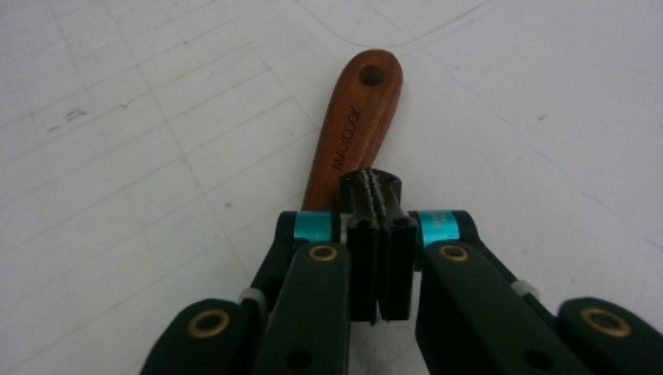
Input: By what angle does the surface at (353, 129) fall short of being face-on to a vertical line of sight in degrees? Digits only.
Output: 13
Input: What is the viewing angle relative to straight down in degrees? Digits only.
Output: 26
